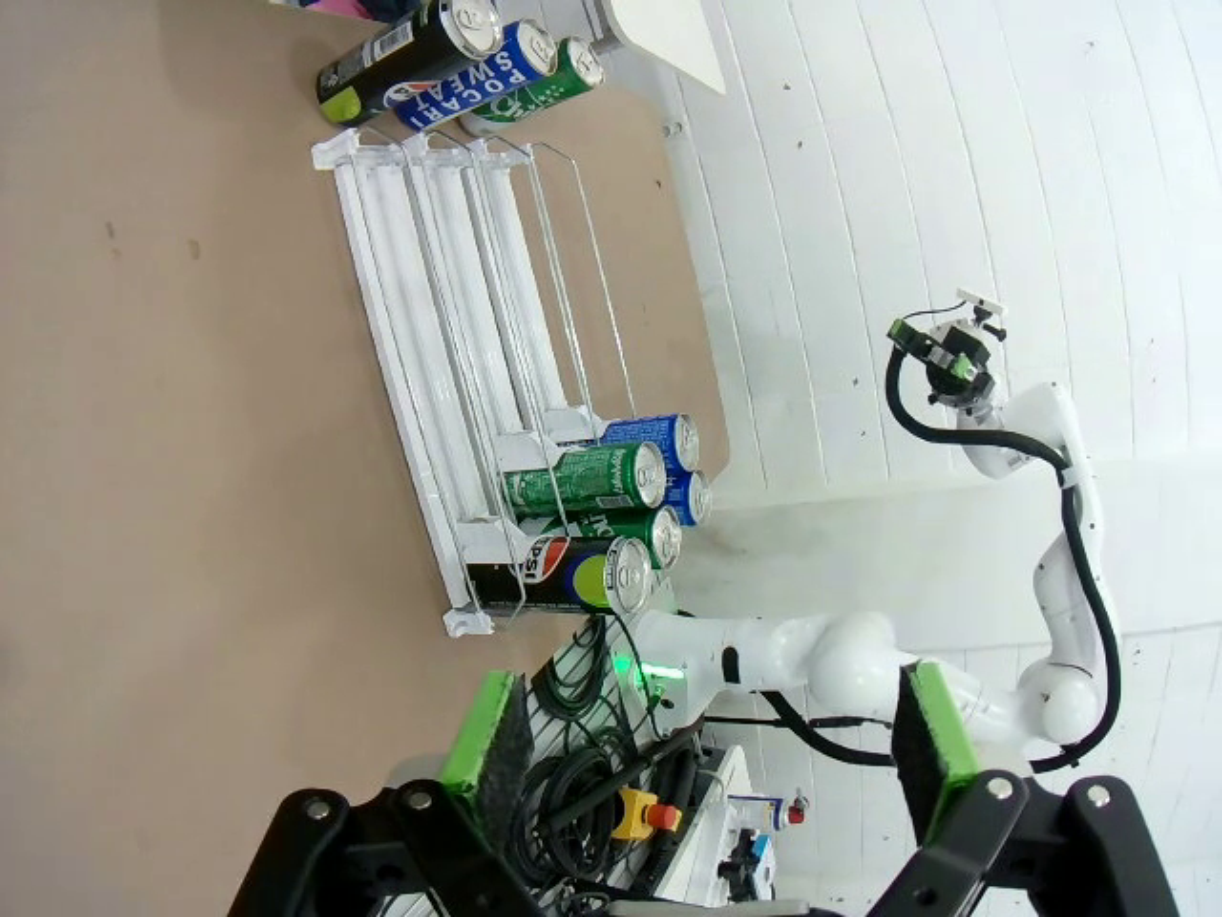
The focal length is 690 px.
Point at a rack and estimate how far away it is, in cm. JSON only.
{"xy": [482, 409], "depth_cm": 56.1}
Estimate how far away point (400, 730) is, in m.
0.464
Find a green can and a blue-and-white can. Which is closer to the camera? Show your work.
Green can: at (600, 476), depth ≈ 51.8 cm
Blue-and-white can: at (524, 58), depth ≈ 44.4 cm
Compare the depths: 44.4 < 51.8
Closer: blue-and-white can
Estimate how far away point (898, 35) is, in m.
1.483
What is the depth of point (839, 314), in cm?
181.5
